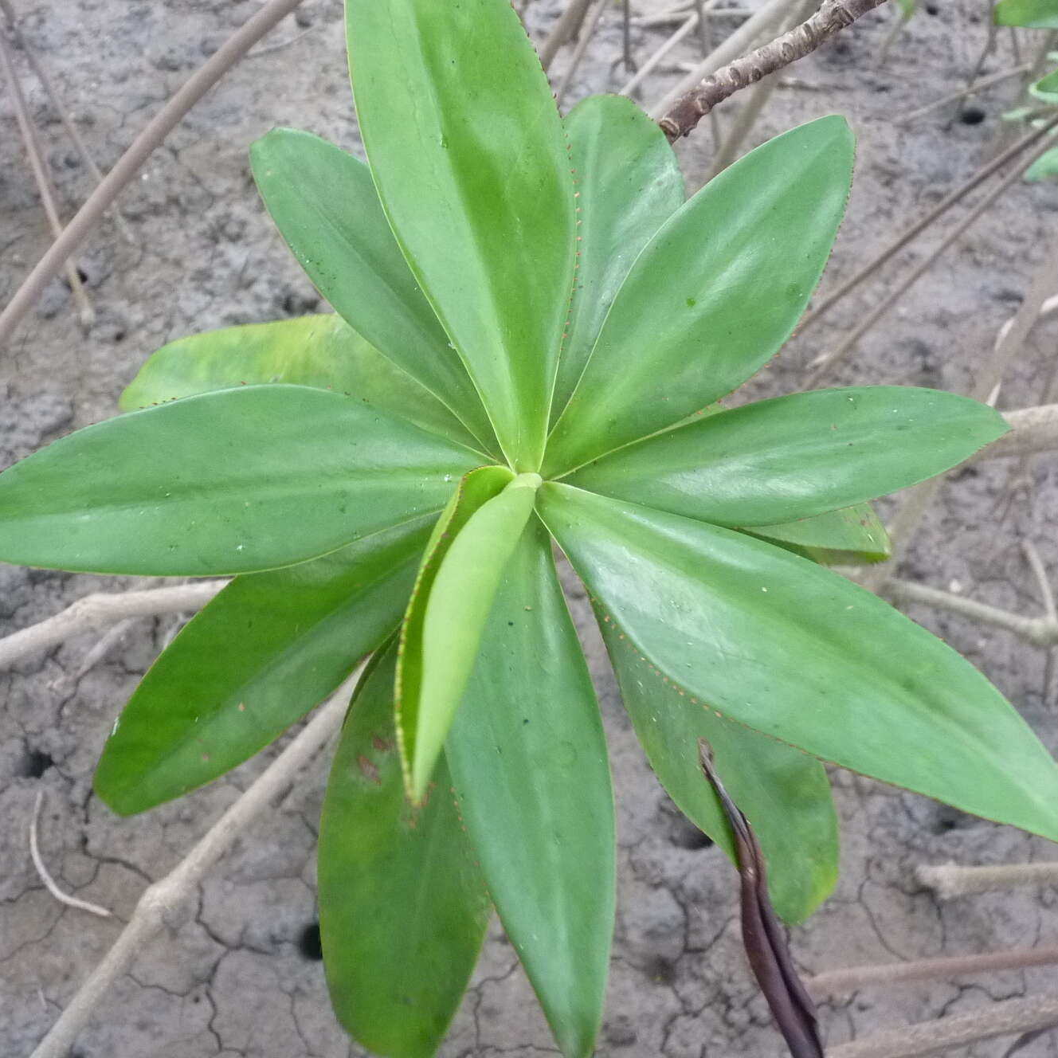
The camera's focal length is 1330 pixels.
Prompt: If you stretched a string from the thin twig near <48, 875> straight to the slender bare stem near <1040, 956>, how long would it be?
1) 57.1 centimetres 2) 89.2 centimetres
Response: 1

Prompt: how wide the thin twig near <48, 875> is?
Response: 0.7 centimetres

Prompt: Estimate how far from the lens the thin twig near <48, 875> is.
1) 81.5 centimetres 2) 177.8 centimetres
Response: 1

